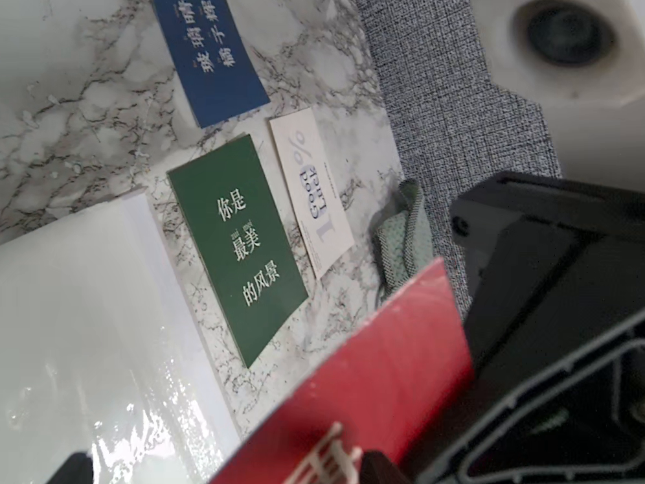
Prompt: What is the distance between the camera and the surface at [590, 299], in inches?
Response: ~4.4 inches

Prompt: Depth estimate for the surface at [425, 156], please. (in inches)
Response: ~26.9 inches

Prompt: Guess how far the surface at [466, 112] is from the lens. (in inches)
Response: ~25.5 inches

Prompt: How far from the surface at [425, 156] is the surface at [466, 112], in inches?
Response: ~2.9 inches

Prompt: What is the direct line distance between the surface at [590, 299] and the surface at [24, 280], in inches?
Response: ~7.4 inches

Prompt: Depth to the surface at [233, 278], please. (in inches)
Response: ~12.0 inches

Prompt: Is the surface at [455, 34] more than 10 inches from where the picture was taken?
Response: yes

